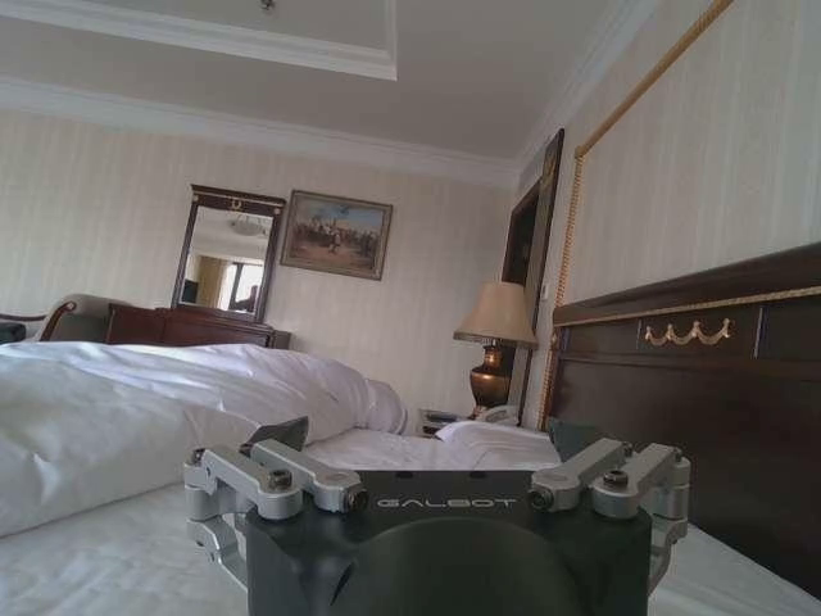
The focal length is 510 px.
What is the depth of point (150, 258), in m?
3.927
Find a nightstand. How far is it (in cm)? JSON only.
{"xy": [431, 420], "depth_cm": 238.3}
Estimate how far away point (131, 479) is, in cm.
83.5
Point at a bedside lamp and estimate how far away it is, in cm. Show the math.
Location: (497, 324)
Edges: (483, 288), (507, 391)
Size in pixels = sqrt((507 - 483)^2 + (391 - 288)^2) = 106 px
True size ≈ 54.5 cm
Depth = focal length * true size / size in pixels = 510 * 54.5 / 106 = 262.2 cm
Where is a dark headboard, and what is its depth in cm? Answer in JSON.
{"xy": [736, 398], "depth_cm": 98.3}
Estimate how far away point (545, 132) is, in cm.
320.8
